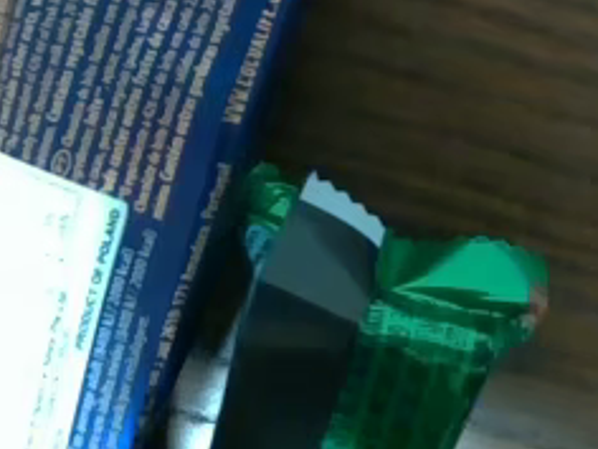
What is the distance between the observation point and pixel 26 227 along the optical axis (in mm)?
94

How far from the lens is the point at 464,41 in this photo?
4.08 inches

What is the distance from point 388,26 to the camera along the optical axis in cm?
10.5

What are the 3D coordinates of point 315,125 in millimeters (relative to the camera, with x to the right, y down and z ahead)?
(3, -13, 109)

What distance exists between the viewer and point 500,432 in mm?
113

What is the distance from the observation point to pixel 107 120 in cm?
8.9

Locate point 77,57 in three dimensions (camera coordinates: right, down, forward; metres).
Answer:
(-0.022, -0.017, 0.090)

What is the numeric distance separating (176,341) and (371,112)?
3.8 centimetres

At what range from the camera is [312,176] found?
103mm

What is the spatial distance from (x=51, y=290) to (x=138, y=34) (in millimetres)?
29

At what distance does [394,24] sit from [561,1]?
2.1cm

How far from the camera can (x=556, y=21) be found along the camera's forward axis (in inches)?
3.99

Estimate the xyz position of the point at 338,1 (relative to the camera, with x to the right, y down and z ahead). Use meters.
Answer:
(0.005, -0.028, 0.105)

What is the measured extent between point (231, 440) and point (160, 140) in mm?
35

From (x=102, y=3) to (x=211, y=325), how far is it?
37mm

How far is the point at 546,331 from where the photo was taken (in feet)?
0.357

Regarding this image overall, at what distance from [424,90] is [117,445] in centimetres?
5.6

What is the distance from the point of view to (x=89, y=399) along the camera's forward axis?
0.093 m
